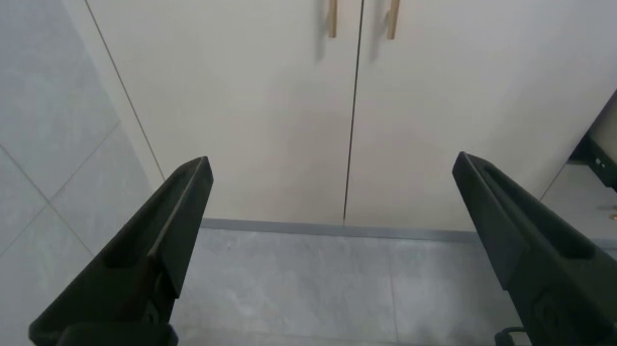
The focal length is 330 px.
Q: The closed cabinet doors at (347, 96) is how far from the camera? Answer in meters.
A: Roughly 0.527 meters
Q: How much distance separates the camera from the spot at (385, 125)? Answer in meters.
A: Roughly 0.563 meters
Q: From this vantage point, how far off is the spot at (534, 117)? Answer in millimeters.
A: Roughly 538 millimeters
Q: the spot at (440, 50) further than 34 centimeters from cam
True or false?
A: True
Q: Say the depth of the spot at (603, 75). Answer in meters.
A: Roughly 0.486 meters
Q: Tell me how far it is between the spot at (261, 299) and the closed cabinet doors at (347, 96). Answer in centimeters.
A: Roughly 48.9 centimeters
